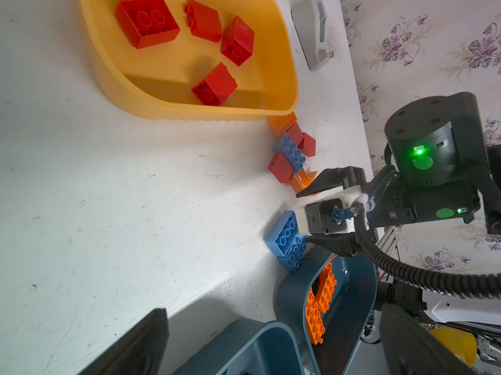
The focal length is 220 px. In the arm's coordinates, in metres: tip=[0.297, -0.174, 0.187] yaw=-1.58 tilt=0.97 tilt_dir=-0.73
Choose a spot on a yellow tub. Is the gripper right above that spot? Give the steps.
Yellow tub: at (148, 78)
Spot straight below the gripper: (149, 276)
Error right in the picture ≈ -0.023 m
Error up in the picture ≈ 0.192 m
Picture right, in the arm's axes = (cos(yaw), sin(yaw)) = (cos(-1.58), sin(-1.58)) = (-0.009, -1.000)
Picture up, in the arm's axes = (-sin(yaw), cos(yaw)) = (1.000, -0.009)
Move = error right * picture right + error up * picture up = -0.023 * (-0.009, -1.000) + 0.192 * (1.000, -0.009) = (0.192, 0.021) m
New position = tip + move = (0.297, -0.174) + (0.192, 0.021) = (0.489, -0.153) m
Distance to move = sqrt(0.192^2 + 0.021^2) = 0.193 m
Lined up (within 0.02 m)? 0.193 >= 0.02, so no
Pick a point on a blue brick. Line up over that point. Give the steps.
Blue brick: at (279, 240)
Spot straight below the gripper: (149, 276)
Error right in the picture ≈ 0.168 m
Error up in the picture ≈ 0.034 m
Picture right, in the arm's axes = (cos(yaw), sin(yaw)) = (cos(-1.58), sin(-1.58)) = (-0.009, -1.000)
Picture up, in the arm's axes = (-sin(yaw), cos(yaw)) = (1.000, -0.009)
Move = error right * picture right + error up * picture up = 0.168 * (-0.009, -1.000) + 0.034 * (1.000, -0.009) = (0.032, -0.168) m
New position = tip + move = (0.297, -0.174) + (0.032, -0.168) = (0.329, -0.342) m
Distance to move = sqrt(0.032^2 + (-0.168)^2) = 0.171 m
Lined up already (within 0.02 m)? 0.171 >= 0.02, so no
